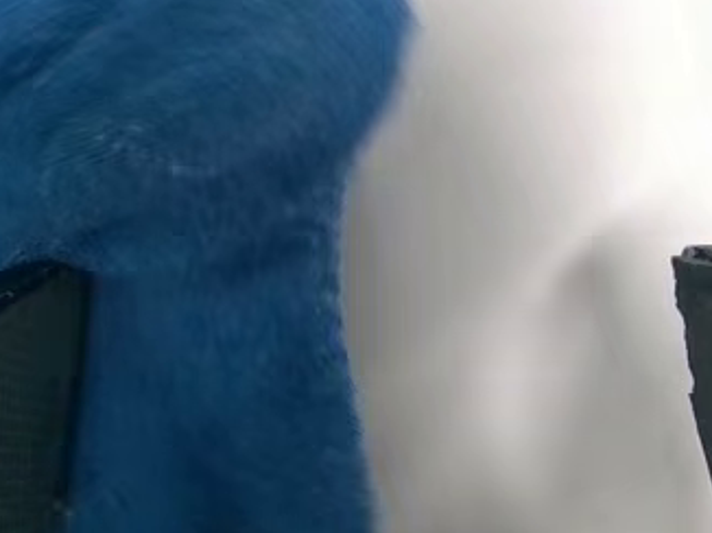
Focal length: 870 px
How far into the scene is pixel <599, 378>, counting from the camera (metres)?
0.127
I need the actual distance from pixel <92, 180> to pixel <599, 378>, not the on-screen one. I need it in metres.
0.078
Roughly how far is pixel <278, 433> from pixel <234, 378> in the actual scene (metres)?
0.008
